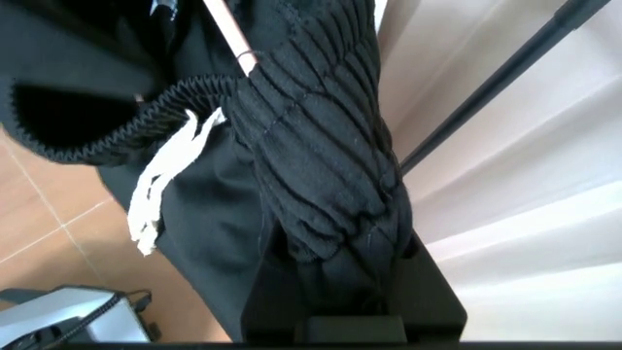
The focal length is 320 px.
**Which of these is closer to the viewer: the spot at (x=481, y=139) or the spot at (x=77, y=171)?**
That's the spot at (x=481, y=139).

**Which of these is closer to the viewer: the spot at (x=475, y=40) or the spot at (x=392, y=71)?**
That's the spot at (x=475, y=40).

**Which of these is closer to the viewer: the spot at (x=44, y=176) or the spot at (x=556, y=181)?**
That's the spot at (x=556, y=181).

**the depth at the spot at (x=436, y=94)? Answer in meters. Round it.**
I'd say 0.70 m.

